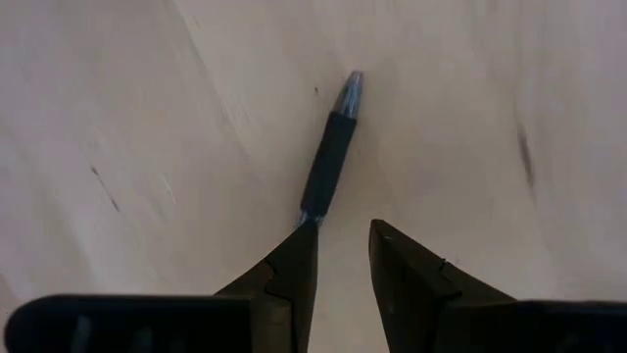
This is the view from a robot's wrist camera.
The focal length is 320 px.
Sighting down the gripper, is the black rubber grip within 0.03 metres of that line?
yes

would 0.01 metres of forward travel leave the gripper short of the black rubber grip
yes

